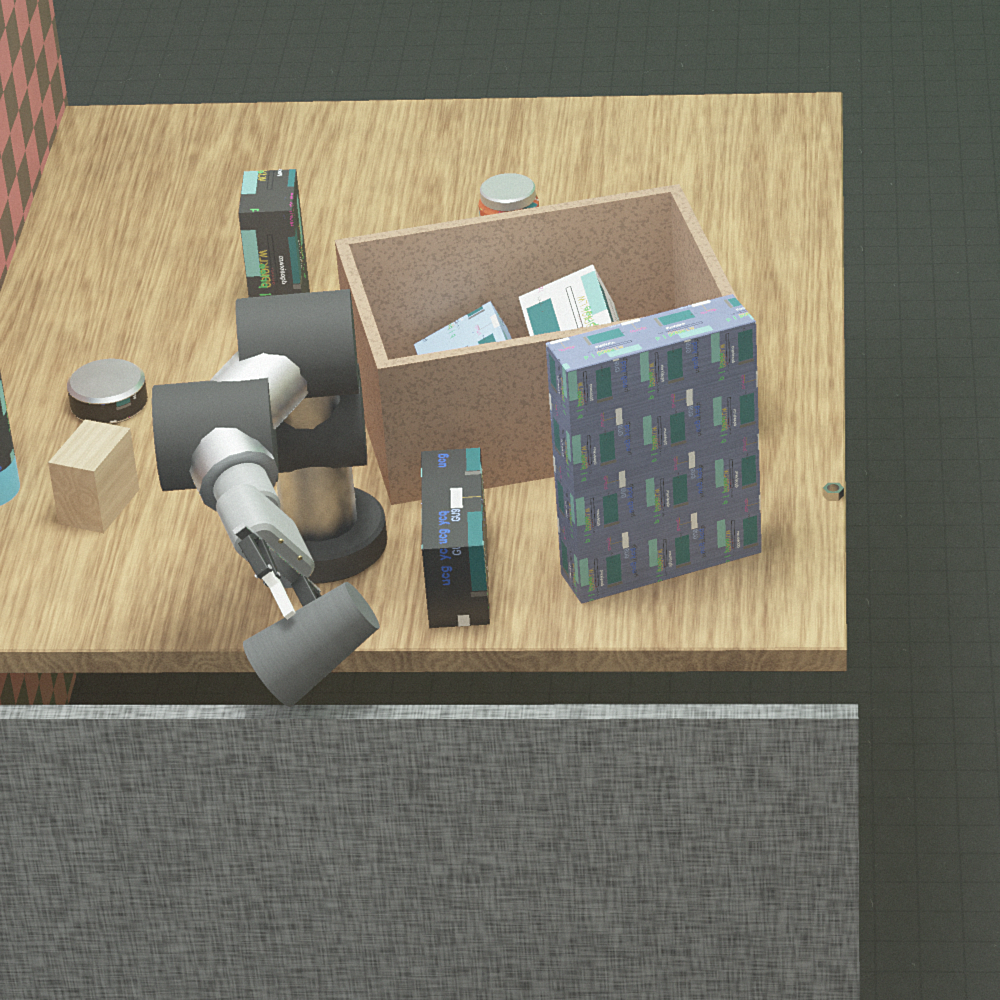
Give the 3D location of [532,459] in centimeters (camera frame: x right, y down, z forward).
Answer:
(3.4, -4.2, 365.2)

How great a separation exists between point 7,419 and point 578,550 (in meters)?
0.64

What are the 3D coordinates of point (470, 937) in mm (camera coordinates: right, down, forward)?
(-28, 414, 3326)

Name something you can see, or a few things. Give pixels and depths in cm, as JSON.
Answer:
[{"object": "block", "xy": [94, 476], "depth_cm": 359.7}]

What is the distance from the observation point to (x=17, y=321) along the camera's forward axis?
156.88 inches

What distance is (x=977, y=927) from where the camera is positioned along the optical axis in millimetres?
3948

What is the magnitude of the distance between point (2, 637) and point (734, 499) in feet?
2.44

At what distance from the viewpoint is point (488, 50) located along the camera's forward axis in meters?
5.69

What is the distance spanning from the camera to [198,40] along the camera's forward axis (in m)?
5.78

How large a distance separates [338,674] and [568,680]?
0.29 meters

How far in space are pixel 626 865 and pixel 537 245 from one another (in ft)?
2.70

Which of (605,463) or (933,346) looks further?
(933,346)

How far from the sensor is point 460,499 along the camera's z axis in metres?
3.48

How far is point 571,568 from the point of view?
3.49 meters

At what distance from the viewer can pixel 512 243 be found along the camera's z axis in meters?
3.79

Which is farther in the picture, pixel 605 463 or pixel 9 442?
pixel 9 442

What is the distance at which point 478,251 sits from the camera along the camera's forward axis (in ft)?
12.43

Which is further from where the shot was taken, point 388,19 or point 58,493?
point 388,19
